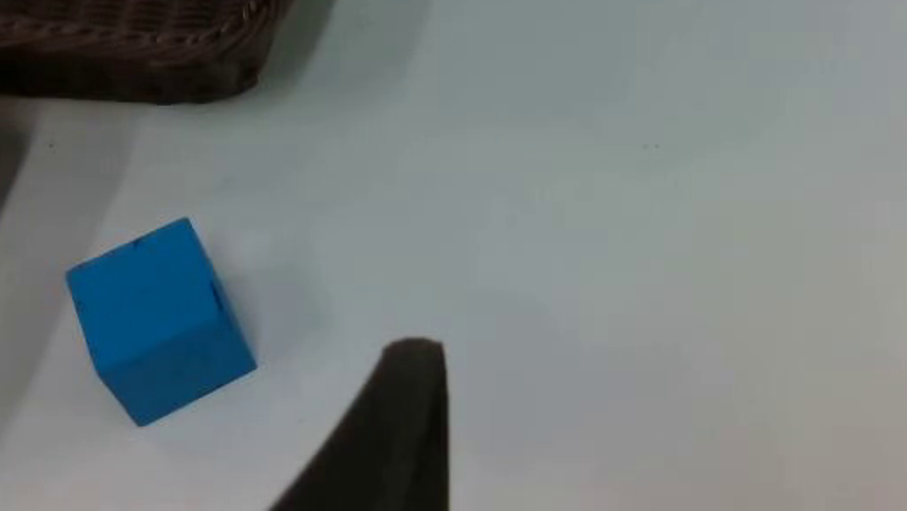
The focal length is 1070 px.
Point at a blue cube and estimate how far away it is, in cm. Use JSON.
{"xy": [161, 321], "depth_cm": 39.1}
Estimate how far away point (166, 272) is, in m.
0.40
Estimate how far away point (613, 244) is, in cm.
45.4
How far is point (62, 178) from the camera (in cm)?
50.1
